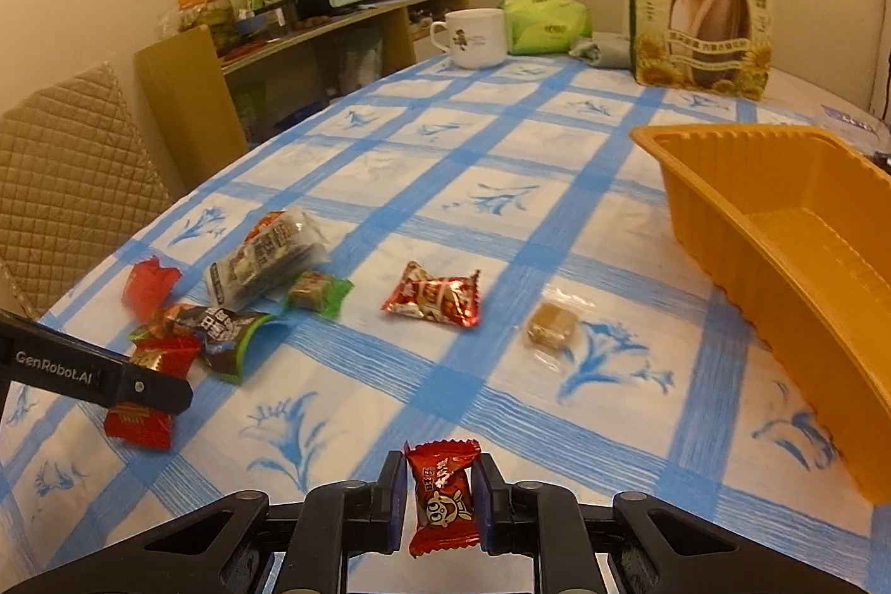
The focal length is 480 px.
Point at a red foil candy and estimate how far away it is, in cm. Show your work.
Location: (433, 292)
Edge pixels: (394, 288), (479, 300)
Size in pixels = sqrt((479 - 394)^2 + (300 - 288)^2) = 86 px
Physical size ≈ 4.8 cm
Depth = focal length * physical size / size in pixels = 480 * 4.8 / 86 = 26.8 cm
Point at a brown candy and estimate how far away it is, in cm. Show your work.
Location: (550, 325)
Edge pixels: (530, 318), (573, 337)
Size in pixels = sqrt((573 - 530)^2 + (337 - 318)^2) = 47 px
Physical size ≈ 2.4 cm
Depth = focal length * physical size / size in pixels = 480 * 2.4 / 47 = 24.5 cm
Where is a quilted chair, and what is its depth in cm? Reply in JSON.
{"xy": [54, 191], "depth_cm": 69.6}
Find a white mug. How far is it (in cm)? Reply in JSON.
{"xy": [472, 37], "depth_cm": 53.9}
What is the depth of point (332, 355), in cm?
25.0
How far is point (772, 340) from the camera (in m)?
0.20
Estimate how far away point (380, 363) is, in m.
0.24
